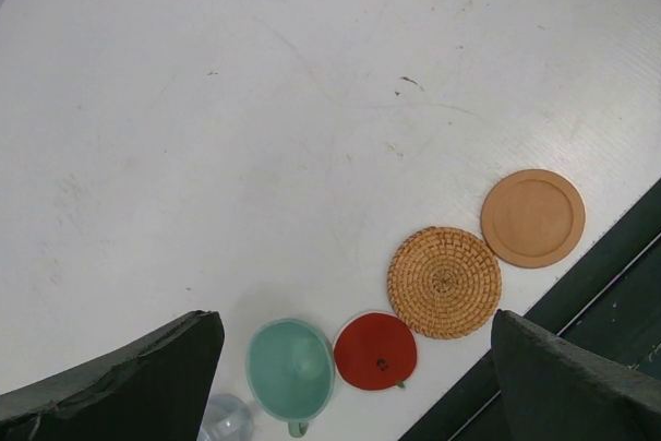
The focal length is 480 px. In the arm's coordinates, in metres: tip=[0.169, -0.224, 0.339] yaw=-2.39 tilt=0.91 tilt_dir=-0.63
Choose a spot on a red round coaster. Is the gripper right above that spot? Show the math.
Red round coaster: at (375, 352)
Where the gripper would land: (437, 285)
Offset right in the picture ~ -0.063 m
Offset up in the picture ~ -0.067 m
Picture right, in the arm's axes = (cos(yaw), sin(yaw)) = (cos(-2.39), sin(-2.39)) = (-0.731, -0.683)
Picture up, in the arm's axes = (-sin(yaw), cos(yaw)) = (0.683, -0.731)
Move = offset right * picture right + offset up * picture up = -0.063 * (-0.731, -0.683) + (-0.067) * (0.683, -0.731) = (0.000, 0.092) m
New position = tip + move = (0.169, -0.224) + (0.000, 0.092) = (0.169, -0.132) m
Distance to move = sqrt(0.000**2 + 0.092**2) = 0.092 m
Lined up (within 0.02 m)? 0.092 >= 0.02, so no
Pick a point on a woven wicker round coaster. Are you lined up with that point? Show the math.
Woven wicker round coaster: at (444, 282)
Where the gripper would land: (437, 285)
Offset right in the picture ~ 0.006 m
Offset up in the picture ~ 0.003 m
Picture right, in the arm's axes = (cos(yaw), sin(yaw)) = (cos(-2.39), sin(-2.39)) = (-0.731, -0.683)
Picture up, in the arm's axes = (-sin(yaw), cos(yaw)) = (0.683, -0.731)
Move = offset right * picture right + offset up * picture up = 0.006 * (-0.731, -0.683) + 0.003 * (0.683, -0.731) = (-0.002, -0.006) m
New position = tip + move = (0.169, -0.224) + (-0.002, -0.006) = (0.167, -0.230) m
Distance to move = sqrt((-0.002)**2 + (-0.006)**2) = 0.006 m
Lined up (within 0.02 m)? 0.006 < 0.02, so yes
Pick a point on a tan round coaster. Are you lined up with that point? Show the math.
Tan round coaster: at (532, 217)
Where the gripper would land: (437, 285)
Offset right in the picture ~ 0.086 m
Offset up in the picture ~ 0.063 m
Picture right, in the arm's axes = (cos(yaw), sin(yaw)) = (cos(-2.39), sin(-2.39)) = (-0.731, -0.683)
Picture up, in the arm's axes = (-sin(yaw), cos(yaw)) = (0.683, -0.731)
Move = offset right * picture right + offset up * picture up = 0.086 * (-0.731, -0.683) + 0.063 * (0.683, -0.731) = (-0.020, -0.105) m
New position = tip + move = (0.169, -0.224) + (-0.020, -0.105) = (0.149, -0.329) m
Distance to move = sqrt((-0.020)**2 + (-0.105)**2) = 0.107 m
Lined up (within 0.02 m)? 0.107 >= 0.02, so no
